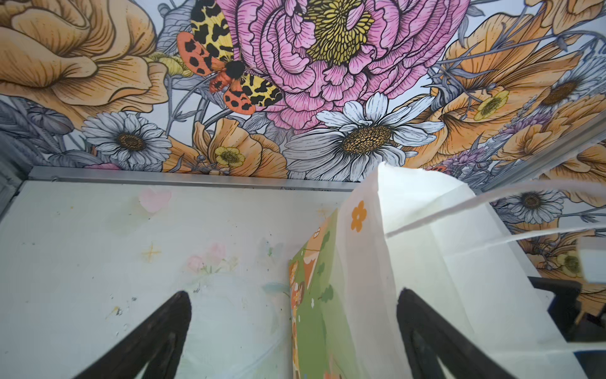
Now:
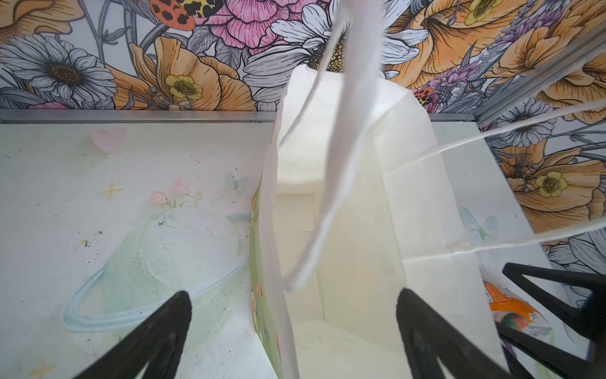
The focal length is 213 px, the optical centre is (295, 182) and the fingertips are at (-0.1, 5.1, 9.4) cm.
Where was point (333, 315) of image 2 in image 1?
out of view
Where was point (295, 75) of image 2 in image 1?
[382, 172]
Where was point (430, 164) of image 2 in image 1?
[497, 252]
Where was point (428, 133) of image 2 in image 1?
[492, 223]
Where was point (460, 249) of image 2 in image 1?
[558, 348]
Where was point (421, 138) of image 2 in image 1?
[485, 226]
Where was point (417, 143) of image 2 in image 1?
[481, 230]
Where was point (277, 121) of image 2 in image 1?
[366, 208]
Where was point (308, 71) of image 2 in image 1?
[393, 169]
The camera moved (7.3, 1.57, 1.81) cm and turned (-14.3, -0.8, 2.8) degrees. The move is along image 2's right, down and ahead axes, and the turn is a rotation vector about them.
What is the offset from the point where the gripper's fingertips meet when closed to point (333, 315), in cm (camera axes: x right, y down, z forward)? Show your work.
Same point in image 1: out of view, so can't triangulate
Estimated depth ≈ 31.9 cm
Right of the camera ≈ 5.7 cm
Down from the camera ≈ 18.6 cm
From the fingertips = (right, down, depth) - fingertips = (5.7, 18.6, 31.9) - (-0.1, 5.1, 9.4) = (5.8, 13.5, 22.5) cm
Is that point where the fingertips would close? no
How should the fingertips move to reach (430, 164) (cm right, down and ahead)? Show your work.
Same point in image 1: (497, 252)
Lens distortion: small
Without the rotation = (497, 252) rotated by (14.3, 0.8, -2.8) degrees = (496, 188)
Disparity in x = 496 - 430 = 66 px
Pixels from centre = 496 - 295 = 201 px
Depth = (focal length × move right - pixels from centre × move ahead) / disparity = (213 × 7.3 - 201 × 1.81) / 66 = (1554.9 - 363.81) / 66 = 1191.09 / 66 = 18.0 cm
Right of the camera = (x - centre x) × depth / focal length = (430 - 295) × 18.0 / 213 = 11.4 cm
Down from the camera = (y - centre y) × depth / focal length = (164 - 182) × 18.0 / 213 = -1.5 cm
From the fingertips = (right, down, depth) - fingertips = (11.4, -1.5, 18.0) - (-0.1, 5.1, 9.4) = (11.5, -6.6, 8.6) cm
Is that point where the fingertips would close? no
